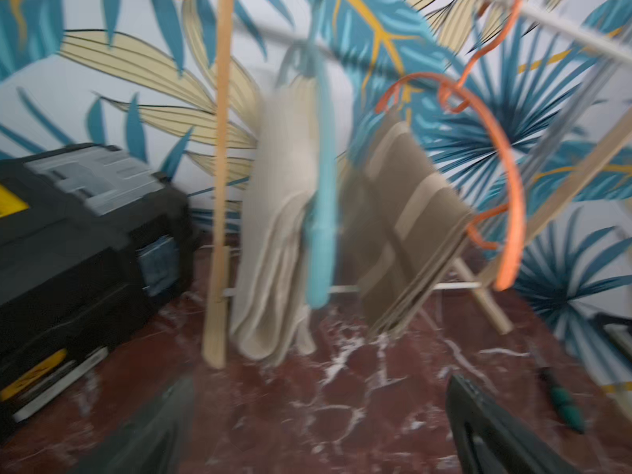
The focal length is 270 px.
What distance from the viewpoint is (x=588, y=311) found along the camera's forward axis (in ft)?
2.001

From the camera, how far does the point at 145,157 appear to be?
44.9 centimetres

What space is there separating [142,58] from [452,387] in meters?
0.490

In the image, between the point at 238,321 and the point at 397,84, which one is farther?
the point at 397,84

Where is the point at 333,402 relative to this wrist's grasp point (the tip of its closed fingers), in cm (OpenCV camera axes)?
(2.5, 17.4, 28.9)

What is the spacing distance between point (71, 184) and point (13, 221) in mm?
69

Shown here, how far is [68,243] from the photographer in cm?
26.1

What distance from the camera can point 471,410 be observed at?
0.079 meters

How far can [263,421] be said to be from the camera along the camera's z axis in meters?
0.347

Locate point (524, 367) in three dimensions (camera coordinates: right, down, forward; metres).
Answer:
(0.416, 0.243, 0.525)

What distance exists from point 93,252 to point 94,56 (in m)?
0.264

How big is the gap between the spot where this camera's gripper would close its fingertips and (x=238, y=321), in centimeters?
19.7

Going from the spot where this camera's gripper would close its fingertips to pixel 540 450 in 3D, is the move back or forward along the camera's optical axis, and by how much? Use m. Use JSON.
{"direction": "back", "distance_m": 0.034}

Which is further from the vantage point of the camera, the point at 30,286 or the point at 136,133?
the point at 136,133

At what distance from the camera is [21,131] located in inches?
15.01

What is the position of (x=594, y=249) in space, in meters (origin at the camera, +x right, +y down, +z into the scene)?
(0.637, 0.027, 0.600)

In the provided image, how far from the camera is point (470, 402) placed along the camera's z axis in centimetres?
8.0

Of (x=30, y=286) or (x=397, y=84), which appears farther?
(x=397, y=84)

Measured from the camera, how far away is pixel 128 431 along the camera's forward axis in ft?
0.225

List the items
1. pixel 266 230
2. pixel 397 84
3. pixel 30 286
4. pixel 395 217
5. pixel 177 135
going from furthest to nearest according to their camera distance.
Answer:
1. pixel 397 84
2. pixel 177 135
3. pixel 395 217
4. pixel 30 286
5. pixel 266 230

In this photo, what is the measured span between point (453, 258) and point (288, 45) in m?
0.375

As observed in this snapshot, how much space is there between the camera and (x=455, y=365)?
484 mm

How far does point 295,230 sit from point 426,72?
1.523ft

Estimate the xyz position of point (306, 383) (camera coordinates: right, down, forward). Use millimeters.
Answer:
(-14, 204, 395)

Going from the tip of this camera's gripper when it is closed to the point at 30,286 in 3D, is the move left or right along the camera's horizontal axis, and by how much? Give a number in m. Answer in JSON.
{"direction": "left", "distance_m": 0.250}

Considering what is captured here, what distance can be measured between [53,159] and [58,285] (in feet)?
0.591

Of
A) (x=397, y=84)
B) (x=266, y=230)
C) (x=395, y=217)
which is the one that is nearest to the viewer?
(x=266, y=230)
